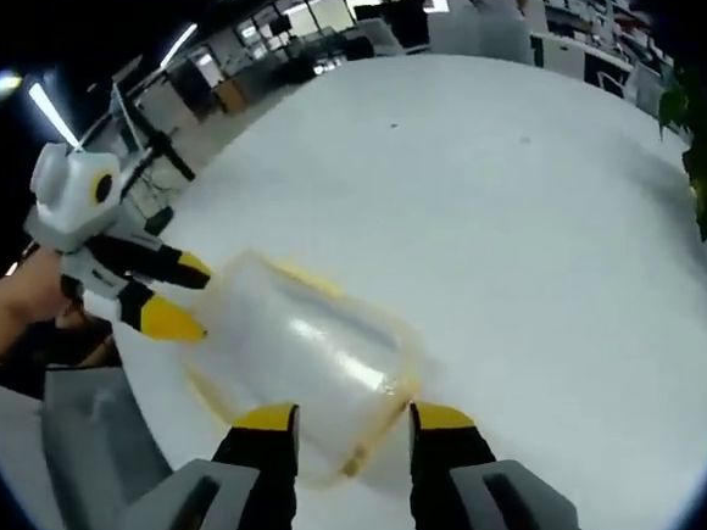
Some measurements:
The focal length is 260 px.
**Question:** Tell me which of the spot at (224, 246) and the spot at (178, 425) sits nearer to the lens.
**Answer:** spot at (178, 425)

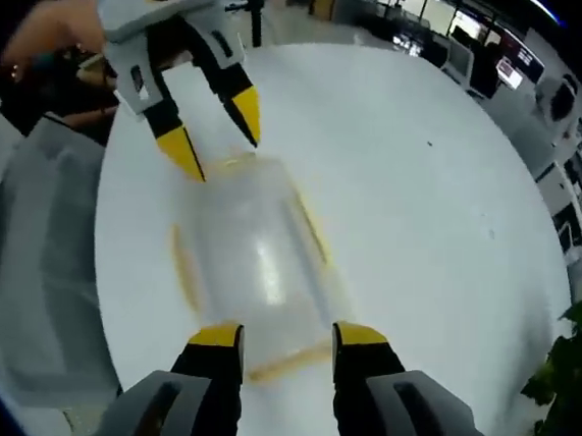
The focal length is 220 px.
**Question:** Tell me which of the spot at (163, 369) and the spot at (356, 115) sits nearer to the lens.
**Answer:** spot at (163, 369)

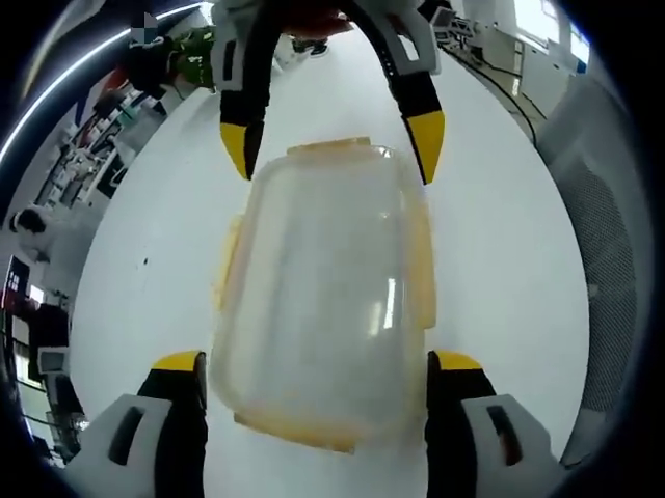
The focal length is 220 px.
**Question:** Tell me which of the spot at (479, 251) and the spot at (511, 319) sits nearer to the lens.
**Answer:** spot at (511, 319)

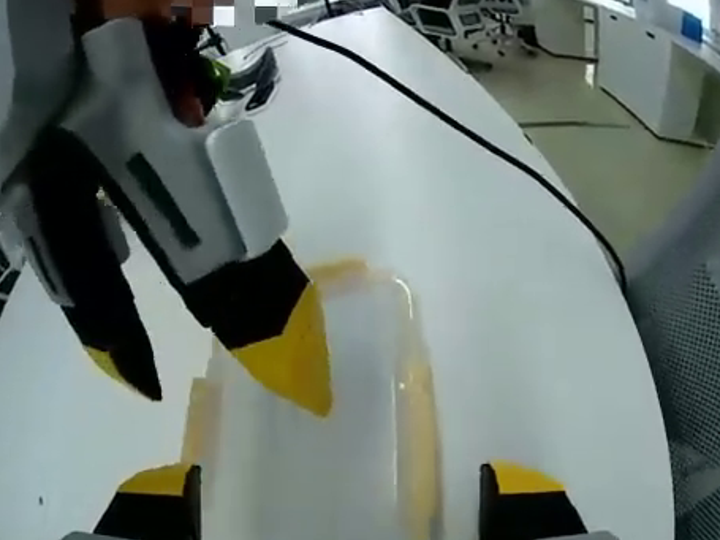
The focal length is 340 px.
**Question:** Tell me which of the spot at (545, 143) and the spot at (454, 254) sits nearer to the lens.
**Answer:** spot at (454, 254)

